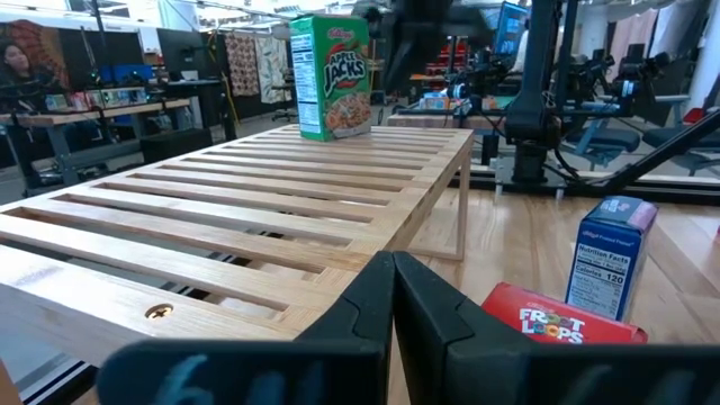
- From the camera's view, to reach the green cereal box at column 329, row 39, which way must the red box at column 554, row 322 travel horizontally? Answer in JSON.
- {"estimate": "left"}
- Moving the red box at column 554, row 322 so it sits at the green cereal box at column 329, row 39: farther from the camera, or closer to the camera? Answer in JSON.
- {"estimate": "farther"}
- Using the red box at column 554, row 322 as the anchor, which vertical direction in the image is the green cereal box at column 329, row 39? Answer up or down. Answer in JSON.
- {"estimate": "up"}
